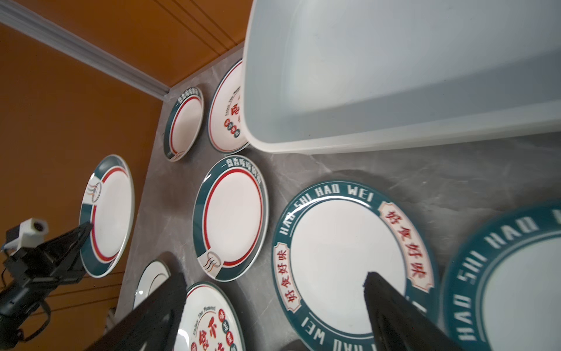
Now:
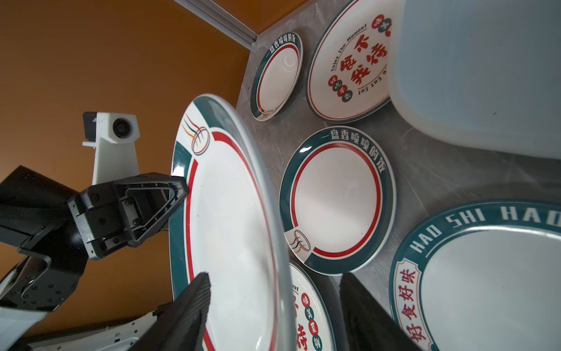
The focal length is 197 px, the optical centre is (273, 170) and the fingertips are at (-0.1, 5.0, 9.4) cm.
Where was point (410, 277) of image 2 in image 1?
[283, 255]
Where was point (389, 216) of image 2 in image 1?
[265, 214]
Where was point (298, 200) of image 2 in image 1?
[209, 225]
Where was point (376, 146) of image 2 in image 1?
[253, 165]
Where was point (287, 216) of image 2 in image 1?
[200, 242]
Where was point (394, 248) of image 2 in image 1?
[272, 237]
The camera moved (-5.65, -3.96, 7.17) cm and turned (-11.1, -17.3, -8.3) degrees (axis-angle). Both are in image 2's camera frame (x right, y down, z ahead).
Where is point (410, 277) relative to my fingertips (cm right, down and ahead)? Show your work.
In image 1: (283, 255)
Lens distortion: small
Corrected for the turn = (283, 255) rotated by (11.1, 17.3, 8.3) degrees = (333, 221)
Shift in x = 333 − 410 = -77 px
Pixels from centre = 333 − 273 = 60 px
Depth = (focal length × move right − pixels from centre × move ahead) ÷ shift = (197 × (-5.65) − 60 × 7.17) ÷ (-77) = (-1113.05 − 430.2) ÷ (-77) = -1543.25 ÷ (-77) = 20.0 cm
Right of the camera ≈ 13.9 cm
Down from the camera ≈ 10.3 cm
Offset = (right, down, depth) − fingertips = (13.9, 10.3, 20.0) − (-0.1, 5.0, 9.4) = (14.0, 5.3, 10.6) cm
Between the fingers? no
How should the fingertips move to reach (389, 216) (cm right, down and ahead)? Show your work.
In image 1: (265, 214)
Lens distortion: small
Corrected for the turn = (265, 214) rotated by (11.1, 17.3, 8.3) degrees = (321, 178)
Shift in x = 321 − 389 = -68 px
Pixels from centre = 321 − 273 = 48 px
Depth = (focal length × move right − pixels from centre × move ahead) ÷ shift = (197 × (-5.65) − 48 × 7.17) ÷ (-68) = (-1113.05 − 344.16) ÷ (-68) = -1457.21 ÷ (-68) = 21.4 cm
Right of the camera ≈ 12.6 cm
Down from the camera ≈ 4.7 cm
Offset = (right, down, depth) − fingertips = (12.6, 4.7, 21.4) − (-0.1, 5.0, 9.4) = (12.7, -0.3, 12.0) cm
Between the fingers? no
